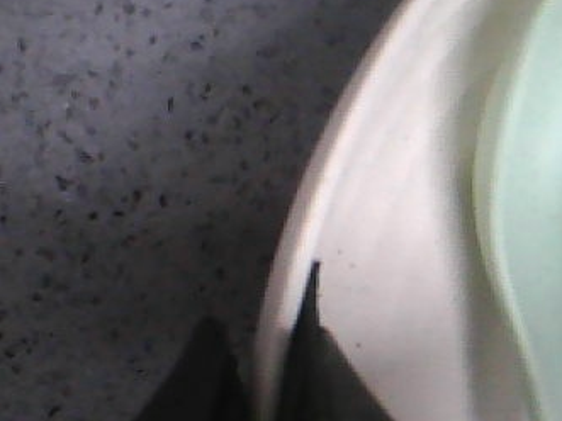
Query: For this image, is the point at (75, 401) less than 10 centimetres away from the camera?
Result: No
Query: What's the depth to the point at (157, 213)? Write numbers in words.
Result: Seventeen centimetres
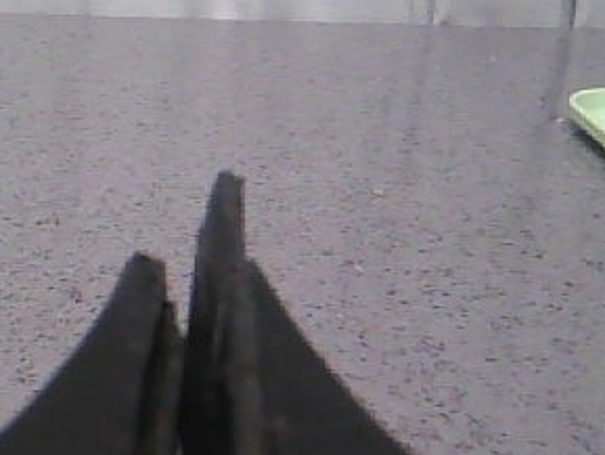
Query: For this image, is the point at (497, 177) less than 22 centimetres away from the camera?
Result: No
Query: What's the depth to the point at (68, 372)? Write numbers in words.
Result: Nine centimetres
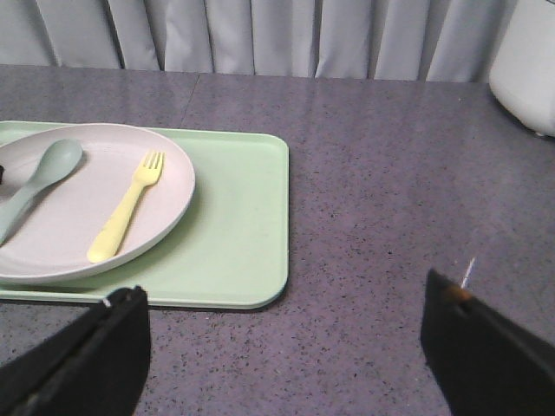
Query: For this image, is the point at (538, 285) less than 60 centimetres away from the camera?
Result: Yes
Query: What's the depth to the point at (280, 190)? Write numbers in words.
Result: Forty-six centimetres
